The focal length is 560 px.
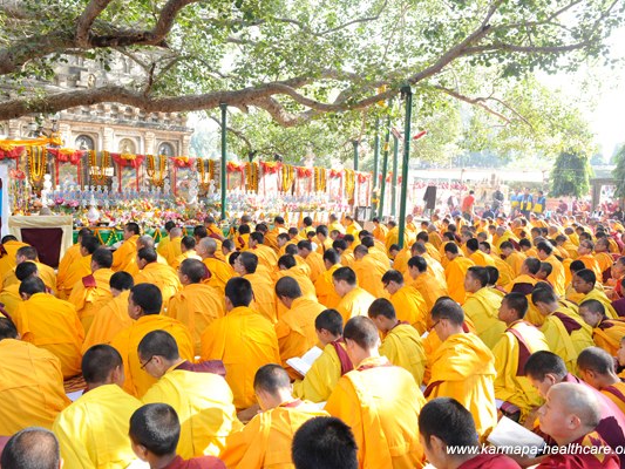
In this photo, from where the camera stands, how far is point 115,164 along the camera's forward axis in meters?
15.1

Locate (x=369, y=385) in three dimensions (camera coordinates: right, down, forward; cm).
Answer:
(37, 98, 365)

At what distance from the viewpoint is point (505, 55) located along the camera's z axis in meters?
11.5

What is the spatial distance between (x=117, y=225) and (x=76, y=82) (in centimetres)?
1485

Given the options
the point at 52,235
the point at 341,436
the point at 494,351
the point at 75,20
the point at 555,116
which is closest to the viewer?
the point at 341,436

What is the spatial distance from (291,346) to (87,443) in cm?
285

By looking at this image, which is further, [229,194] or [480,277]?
[229,194]

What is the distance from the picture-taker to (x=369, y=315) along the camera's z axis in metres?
5.45

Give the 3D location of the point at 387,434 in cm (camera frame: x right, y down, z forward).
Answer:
(47, 126, 353)

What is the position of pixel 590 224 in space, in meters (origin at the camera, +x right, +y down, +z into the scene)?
(9.19, -0.33, 18.57)

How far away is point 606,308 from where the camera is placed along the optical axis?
6965mm

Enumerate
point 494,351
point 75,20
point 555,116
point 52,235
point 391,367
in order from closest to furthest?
1. point 391,367
2. point 494,351
3. point 75,20
4. point 52,235
5. point 555,116

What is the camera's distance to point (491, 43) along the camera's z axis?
36.1 ft

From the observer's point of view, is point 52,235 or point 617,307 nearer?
point 617,307

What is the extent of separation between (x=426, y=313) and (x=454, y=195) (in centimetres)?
3154

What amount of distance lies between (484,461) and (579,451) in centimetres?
67

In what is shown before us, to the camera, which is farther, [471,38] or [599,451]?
[471,38]

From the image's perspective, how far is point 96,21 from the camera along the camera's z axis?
372 inches

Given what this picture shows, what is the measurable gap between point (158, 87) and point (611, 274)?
10.0 metres

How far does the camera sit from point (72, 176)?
46.9ft

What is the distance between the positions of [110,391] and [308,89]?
1170 cm

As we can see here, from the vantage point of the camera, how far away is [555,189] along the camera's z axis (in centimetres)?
3533

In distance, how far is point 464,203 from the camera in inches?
929
